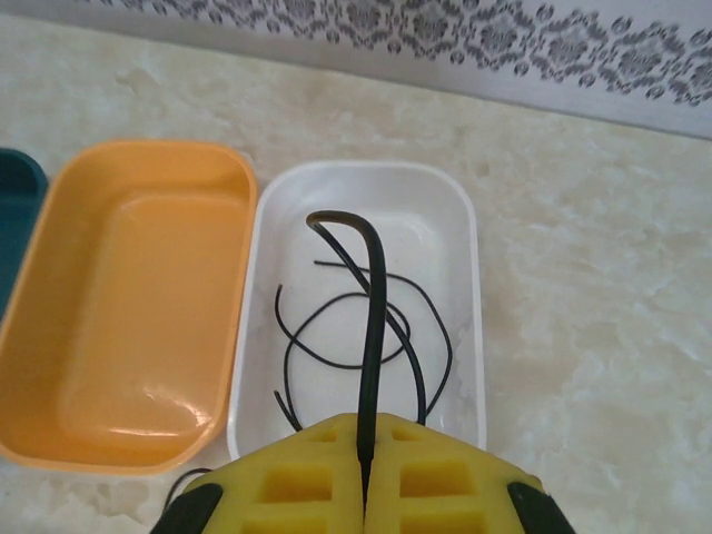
How much more depth does the spot at x=435, y=109 have than the spot at x=253, y=333? Reply in plain English. -> The distance from the camera to the spot at x=435, y=109 exceeds that to the spot at x=253, y=333 by 5.0 inches.
